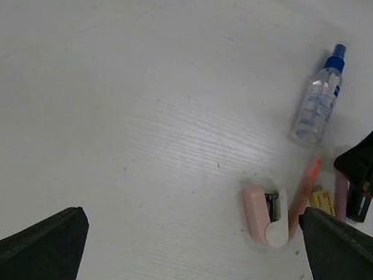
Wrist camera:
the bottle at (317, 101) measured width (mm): 38
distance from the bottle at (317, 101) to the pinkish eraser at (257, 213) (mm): 147
